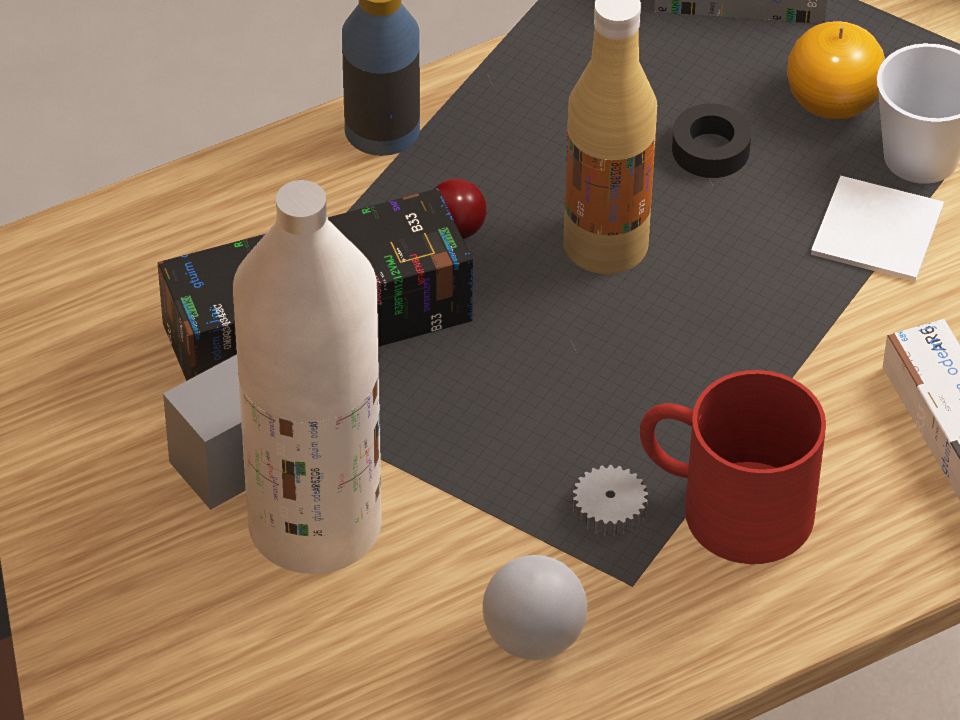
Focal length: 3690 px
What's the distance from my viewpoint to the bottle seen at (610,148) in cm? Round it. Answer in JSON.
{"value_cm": 248}
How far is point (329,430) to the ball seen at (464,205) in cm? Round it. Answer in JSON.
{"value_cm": 32}
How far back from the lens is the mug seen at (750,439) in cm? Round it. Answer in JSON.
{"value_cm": 244}
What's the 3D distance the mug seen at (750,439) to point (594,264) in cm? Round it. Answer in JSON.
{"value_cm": 20}
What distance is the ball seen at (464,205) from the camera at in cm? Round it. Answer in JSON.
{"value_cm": 256}
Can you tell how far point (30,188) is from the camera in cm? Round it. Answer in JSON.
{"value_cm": 373}
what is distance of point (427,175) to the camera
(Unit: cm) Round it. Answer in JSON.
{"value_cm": 263}
